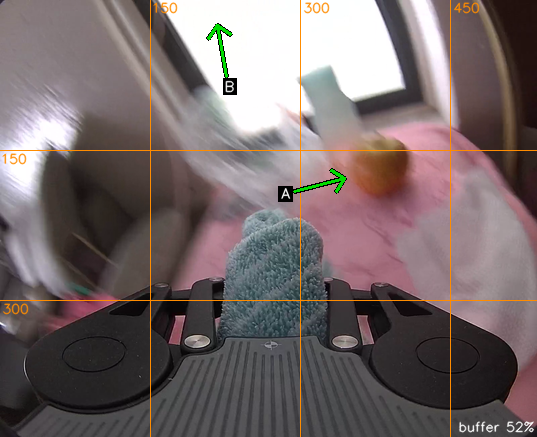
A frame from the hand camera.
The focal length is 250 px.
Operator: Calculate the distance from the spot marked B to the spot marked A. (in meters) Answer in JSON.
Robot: {"value_m": 0.418}
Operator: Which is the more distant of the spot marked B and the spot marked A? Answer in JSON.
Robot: {"value": "spot marked B"}
